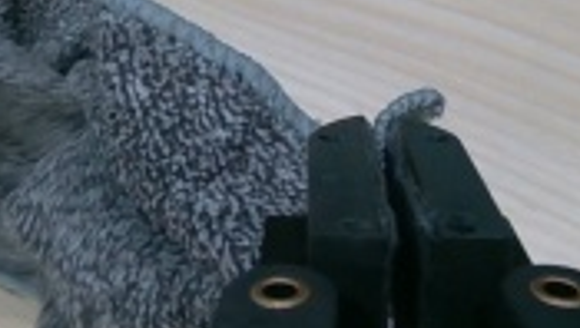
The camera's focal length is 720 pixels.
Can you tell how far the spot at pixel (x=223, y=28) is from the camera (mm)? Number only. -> 276
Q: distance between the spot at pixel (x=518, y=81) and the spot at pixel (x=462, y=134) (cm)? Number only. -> 3.2
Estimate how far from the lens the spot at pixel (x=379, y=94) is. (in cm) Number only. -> 25.0
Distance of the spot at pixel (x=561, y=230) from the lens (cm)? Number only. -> 21.2
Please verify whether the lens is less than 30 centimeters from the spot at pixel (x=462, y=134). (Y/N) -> Y.
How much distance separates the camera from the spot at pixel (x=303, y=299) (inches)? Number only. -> 3.0
